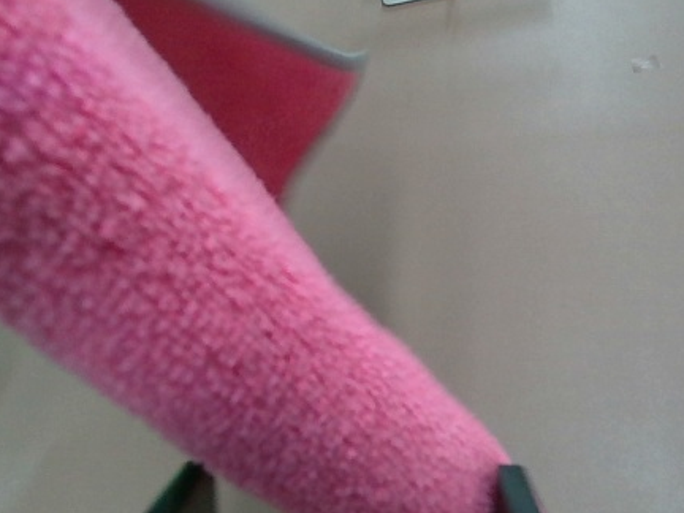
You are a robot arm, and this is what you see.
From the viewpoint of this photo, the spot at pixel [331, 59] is 21.6cm away.
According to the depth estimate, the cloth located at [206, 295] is 11.7cm from the camera.
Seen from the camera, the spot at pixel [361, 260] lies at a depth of 59.7cm.
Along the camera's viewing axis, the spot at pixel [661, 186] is 54.6cm out.
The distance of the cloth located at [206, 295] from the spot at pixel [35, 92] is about 4.4cm.
